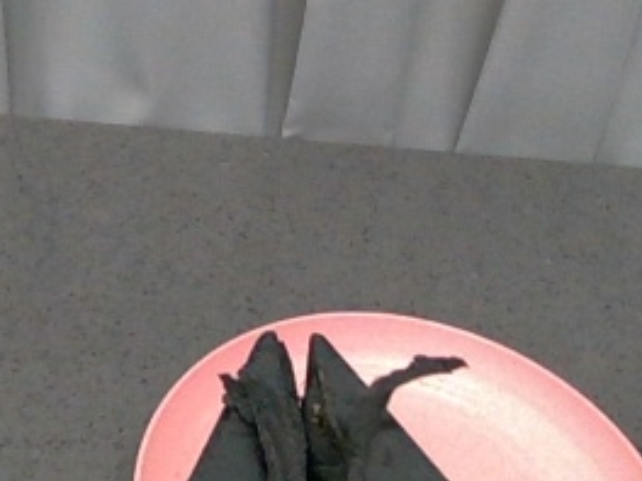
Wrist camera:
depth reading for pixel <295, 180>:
66.9 cm
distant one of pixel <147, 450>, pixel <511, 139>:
pixel <511, 139>
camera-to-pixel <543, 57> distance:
68.0 cm
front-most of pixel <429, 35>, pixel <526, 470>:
pixel <526, 470>
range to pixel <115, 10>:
65.4 cm
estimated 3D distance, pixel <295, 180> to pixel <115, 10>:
17.1 cm
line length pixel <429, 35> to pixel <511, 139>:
10.5 cm
